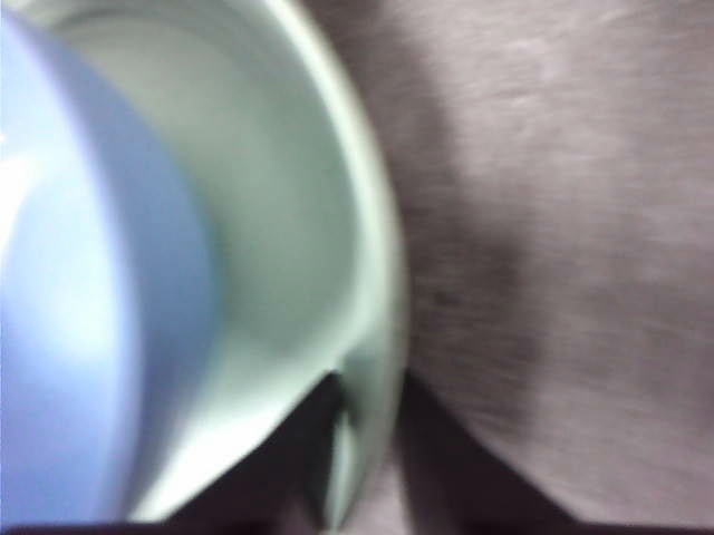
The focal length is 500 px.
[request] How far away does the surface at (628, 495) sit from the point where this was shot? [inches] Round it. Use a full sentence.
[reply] The surface at (628, 495) appears at a camera distance of 4 in.
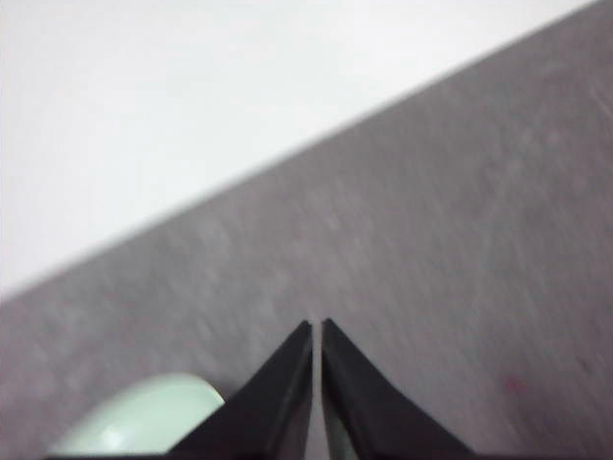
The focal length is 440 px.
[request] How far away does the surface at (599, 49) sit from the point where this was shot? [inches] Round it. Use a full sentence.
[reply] The surface at (599, 49) appears at a camera distance of 20 in.
